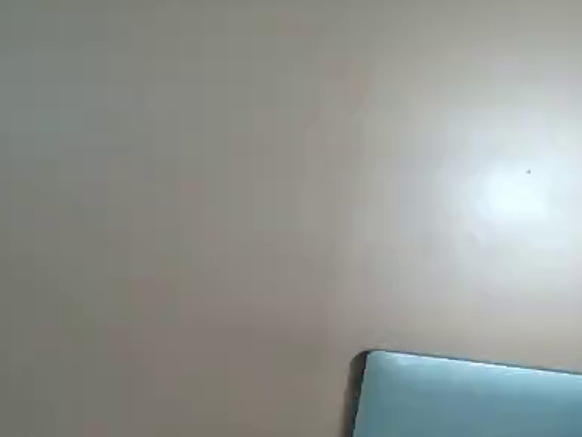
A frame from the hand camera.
how far is it the point at 448,37 to the point at 30,229
In mm, please. Roughly is fine.

474

What's the straight distance from the point at 154,309 over to the point at 130,64 in mm? Roughly is fine.

255

Please give distance of the point at 157,365 from the point at 259,165. In mm, please. Roughly is fine.

240

does the point at 448,37 exceed 900 millimeters in distance from the camera

no

In this picture, how far from the camera is the point at 154,309 in mm? Roughly is fine.

612

How far from the camera would you say the point at 259,165 is in mm? Roughly is fine.

615

distance camera the point at 157,365
In mm, please. Roughly is fine.

616

